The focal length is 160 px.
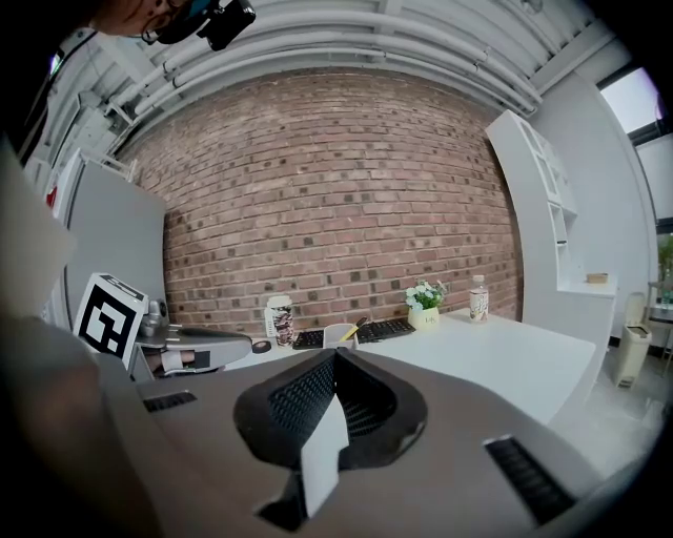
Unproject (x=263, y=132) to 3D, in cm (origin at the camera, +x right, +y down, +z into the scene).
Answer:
(-39.0, -73.2, 64.3)

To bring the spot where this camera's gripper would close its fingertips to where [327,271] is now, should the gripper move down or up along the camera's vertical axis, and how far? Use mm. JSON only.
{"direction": "up", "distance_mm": 48}

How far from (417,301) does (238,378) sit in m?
0.583

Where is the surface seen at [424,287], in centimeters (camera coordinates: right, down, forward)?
(30.7, 6.0, 51.6)

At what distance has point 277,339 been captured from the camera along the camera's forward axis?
52.8 cm

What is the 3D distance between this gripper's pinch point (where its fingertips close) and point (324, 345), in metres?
0.332

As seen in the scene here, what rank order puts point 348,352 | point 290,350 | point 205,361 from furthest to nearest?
point 290,350 > point 205,361 > point 348,352

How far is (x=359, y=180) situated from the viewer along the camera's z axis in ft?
2.185

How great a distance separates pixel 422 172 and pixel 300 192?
618 mm

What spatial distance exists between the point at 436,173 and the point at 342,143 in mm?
516

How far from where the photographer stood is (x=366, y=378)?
7.3 cm

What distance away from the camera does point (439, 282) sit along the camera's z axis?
0.564 meters

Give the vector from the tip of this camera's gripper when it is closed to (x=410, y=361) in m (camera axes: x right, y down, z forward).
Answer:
(0.200, 0.188, 0.255)

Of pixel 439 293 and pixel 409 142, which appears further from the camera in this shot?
pixel 409 142

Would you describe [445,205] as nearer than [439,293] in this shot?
No

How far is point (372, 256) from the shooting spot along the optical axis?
26.37 inches

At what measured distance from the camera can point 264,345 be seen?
20.70 inches

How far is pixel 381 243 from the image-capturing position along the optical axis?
67.1 cm

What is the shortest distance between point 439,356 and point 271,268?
2.204 ft

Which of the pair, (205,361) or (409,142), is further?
(409,142)

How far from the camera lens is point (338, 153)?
66.1 cm

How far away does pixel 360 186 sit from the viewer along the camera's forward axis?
666mm

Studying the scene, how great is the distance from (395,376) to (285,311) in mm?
513

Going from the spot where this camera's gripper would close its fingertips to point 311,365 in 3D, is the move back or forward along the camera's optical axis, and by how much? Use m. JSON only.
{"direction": "back", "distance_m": 0.023}

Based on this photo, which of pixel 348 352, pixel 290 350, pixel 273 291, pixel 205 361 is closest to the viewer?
pixel 348 352

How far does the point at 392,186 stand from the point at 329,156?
332mm

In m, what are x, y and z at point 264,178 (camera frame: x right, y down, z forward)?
(-0.340, -0.433, 0.646)
